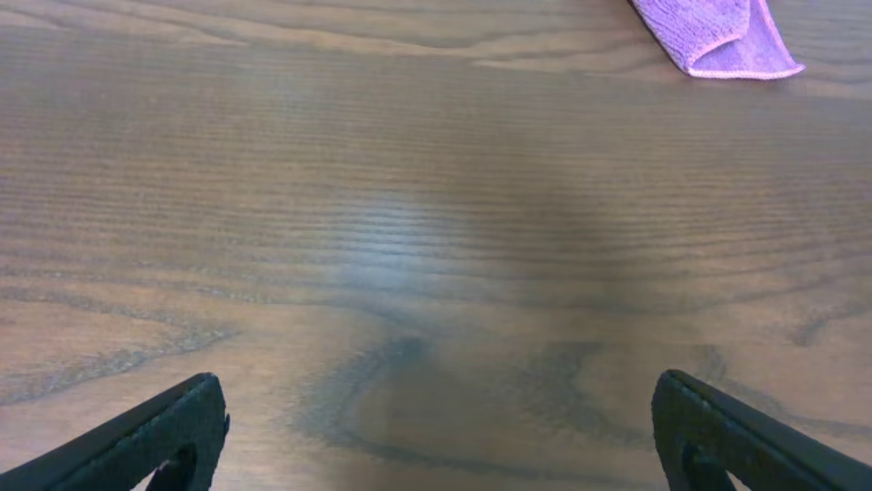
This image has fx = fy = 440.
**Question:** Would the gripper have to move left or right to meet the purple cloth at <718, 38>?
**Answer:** Right

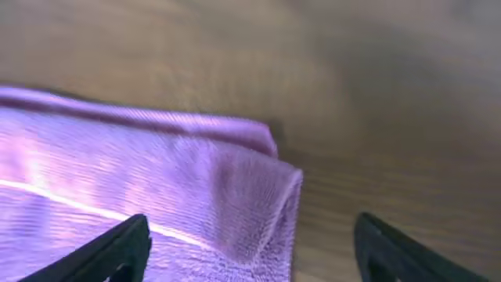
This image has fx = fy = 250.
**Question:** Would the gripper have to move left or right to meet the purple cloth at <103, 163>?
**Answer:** Left

